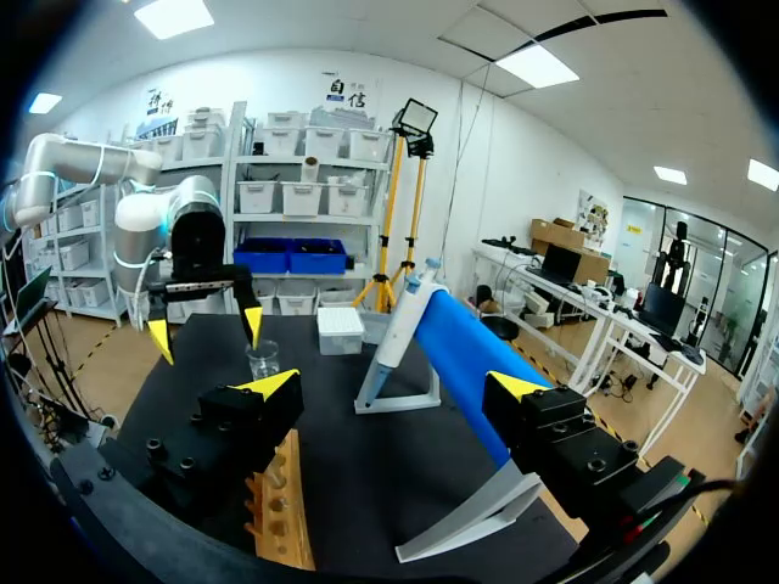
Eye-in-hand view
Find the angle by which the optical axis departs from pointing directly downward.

69°.

